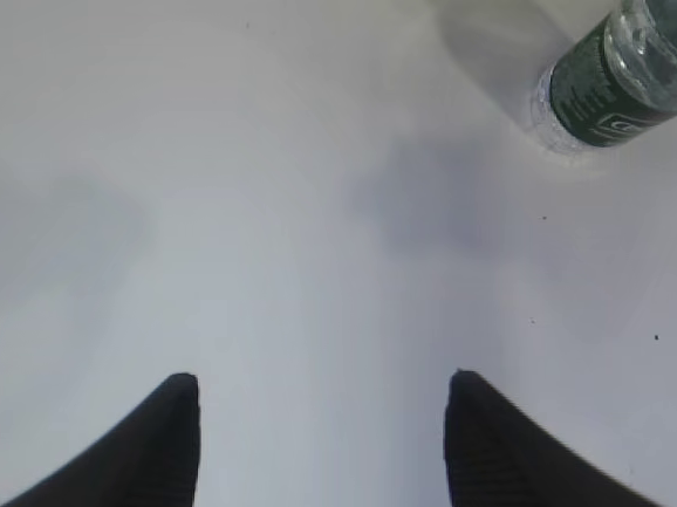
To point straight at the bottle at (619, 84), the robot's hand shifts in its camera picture up.
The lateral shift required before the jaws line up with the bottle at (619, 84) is 13 cm right.
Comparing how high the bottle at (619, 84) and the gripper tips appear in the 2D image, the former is higher.
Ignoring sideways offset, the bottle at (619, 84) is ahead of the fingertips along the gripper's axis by 17 cm.
